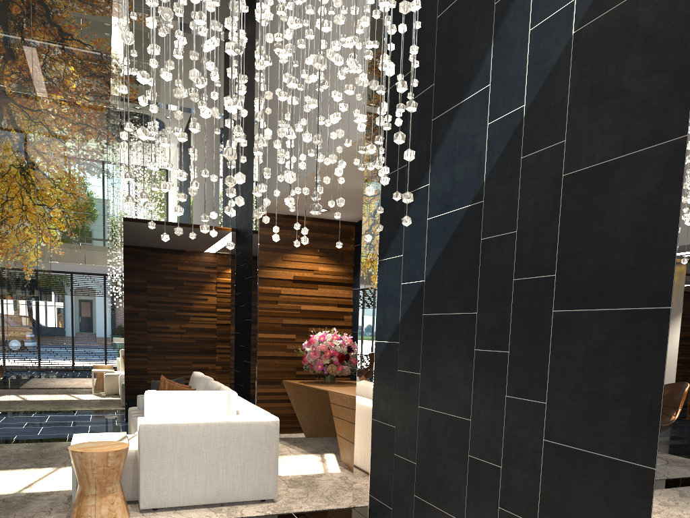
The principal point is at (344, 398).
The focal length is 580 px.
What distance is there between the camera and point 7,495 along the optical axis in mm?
4528

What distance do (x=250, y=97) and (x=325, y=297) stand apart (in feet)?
9.00

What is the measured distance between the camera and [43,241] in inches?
264

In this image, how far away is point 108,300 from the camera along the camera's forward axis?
25.9 feet

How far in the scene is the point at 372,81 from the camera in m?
2.72

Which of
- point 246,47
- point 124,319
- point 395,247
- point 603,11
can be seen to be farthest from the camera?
point 124,319

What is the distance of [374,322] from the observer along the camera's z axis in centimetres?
413

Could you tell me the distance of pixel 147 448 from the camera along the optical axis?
4.15 meters

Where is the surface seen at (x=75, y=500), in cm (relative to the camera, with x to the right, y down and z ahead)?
(-183, 69, 396)

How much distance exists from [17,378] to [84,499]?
4567mm

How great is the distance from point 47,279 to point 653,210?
7509mm

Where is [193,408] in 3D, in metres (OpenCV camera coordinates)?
(-1.16, 0.07, 4.46)

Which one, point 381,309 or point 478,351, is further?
point 381,309

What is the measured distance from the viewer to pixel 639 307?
208cm

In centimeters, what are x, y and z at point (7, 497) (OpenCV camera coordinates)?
(-260, 76, 448)

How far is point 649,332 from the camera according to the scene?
204 centimetres

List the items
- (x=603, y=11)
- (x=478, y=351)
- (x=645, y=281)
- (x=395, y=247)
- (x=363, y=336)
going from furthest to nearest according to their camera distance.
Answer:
(x=363, y=336) > (x=395, y=247) > (x=478, y=351) > (x=603, y=11) > (x=645, y=281)

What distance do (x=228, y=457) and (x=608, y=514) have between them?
287 cm

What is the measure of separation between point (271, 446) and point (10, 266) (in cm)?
431

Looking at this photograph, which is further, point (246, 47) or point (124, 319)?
point (124, 319)

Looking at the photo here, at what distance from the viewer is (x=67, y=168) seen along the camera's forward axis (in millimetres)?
6725

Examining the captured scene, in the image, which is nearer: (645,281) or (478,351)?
(645,281)

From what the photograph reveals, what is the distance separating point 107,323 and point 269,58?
6.33 metres
